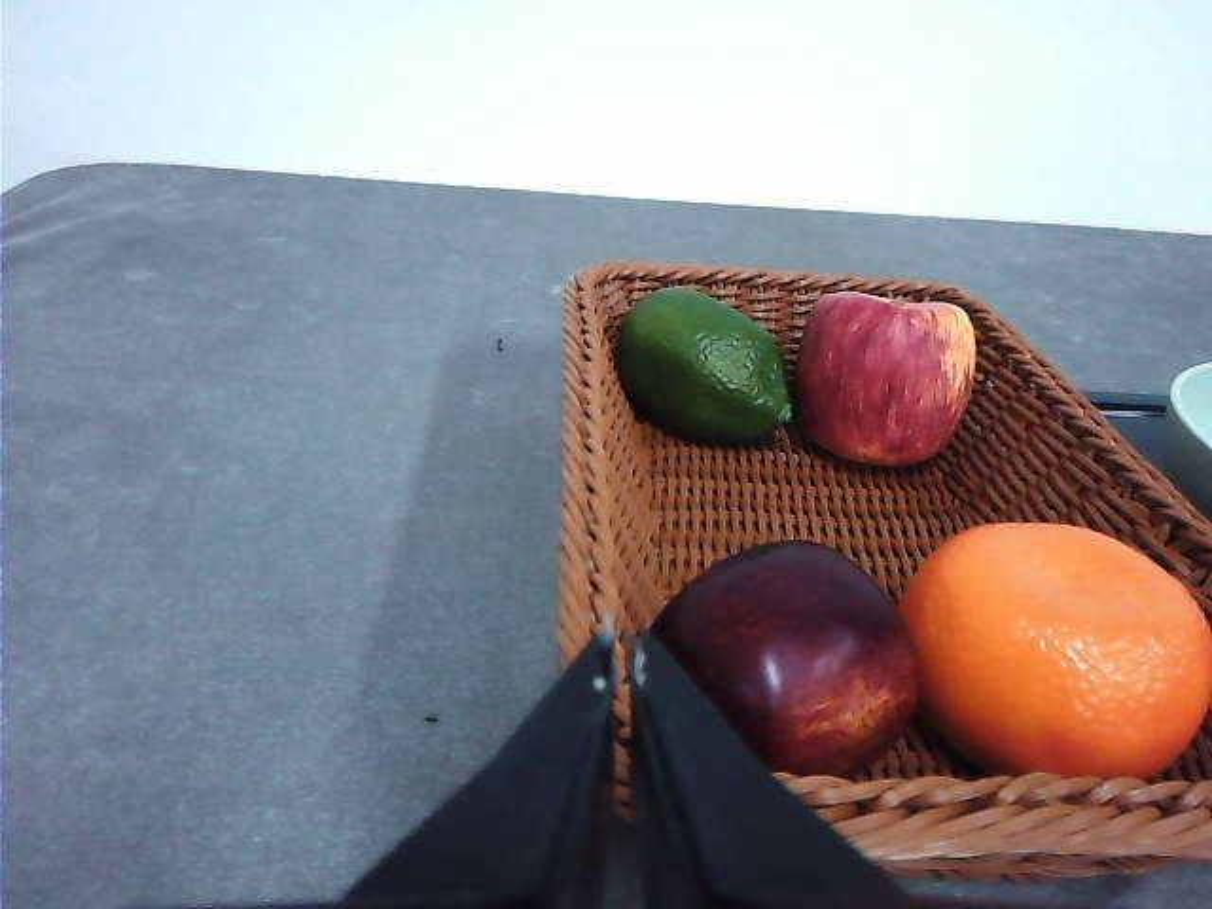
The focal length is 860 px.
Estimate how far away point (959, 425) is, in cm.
37.4
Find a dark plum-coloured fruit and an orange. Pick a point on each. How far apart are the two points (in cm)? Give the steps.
Dark plum-coloured fruit: pixel (800, 650), depth ≈ 19.8 cm
Orange: pixel (1061, 650), depth ≈ 20.6 cm
Difference in the image plane ≈ 6.3 cm
Depth difference = 20.6 - 19.8 = 0.8 cm
Distance = √(difference in the image plane² + depth difference²) = √(6.3² + 0.8²) = 6.4 cm
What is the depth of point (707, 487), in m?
0.347
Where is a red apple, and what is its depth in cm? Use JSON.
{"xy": [885, 375], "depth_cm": 33.0}
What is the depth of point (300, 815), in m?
0.227
